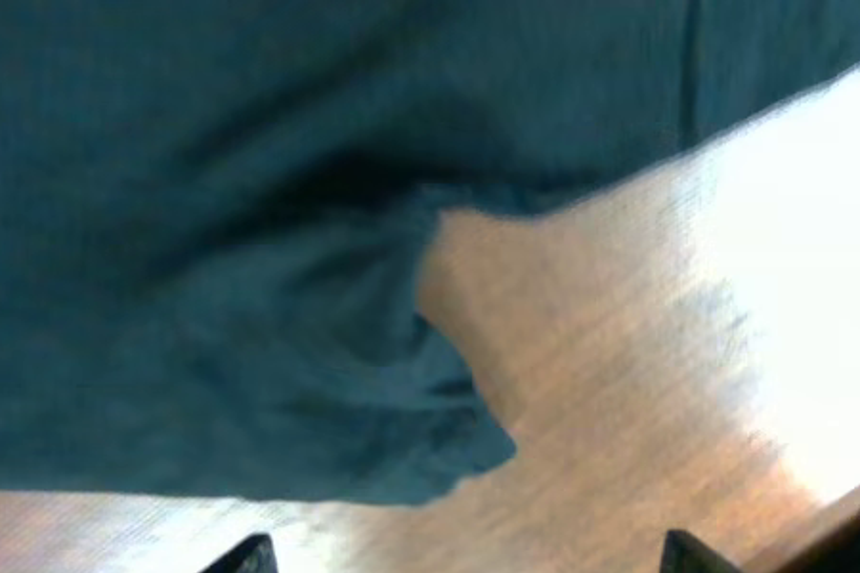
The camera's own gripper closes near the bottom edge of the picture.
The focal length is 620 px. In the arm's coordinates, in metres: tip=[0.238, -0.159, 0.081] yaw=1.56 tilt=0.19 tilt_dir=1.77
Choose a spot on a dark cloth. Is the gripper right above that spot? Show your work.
Dark cloth: at (163, 170)
Spot straight below the gripper: (413, 341)
Error right in the picture: about -0.059 m
Error up in the picture: about 0.047 m
Picture right, in the arm's axes = (cos(yaw), sin(yaw)) = (cos(1.56), sin(1.56)) = (0.011, 1.000)
Picture up, in the arm's axes = (-sin(yaw), cos(yaw)) = (-1.000, 0.011)
Move = error right * picture right + error up * picture up = -0.059 * (0.011, 1.000) + 0.047 * (-1.000, 0.011) = (-0.048, -0.058) m
Goal = tip + move = (0.238, -0.159) + (-0.048, -0.058) = (0.190, -0.217) m
Distance to move = sqrt((-0.048)^2 + (-0.058)^2) = 0.075 m
Lined up (within 0.02 m)? 0.075 >= 0.02, so no
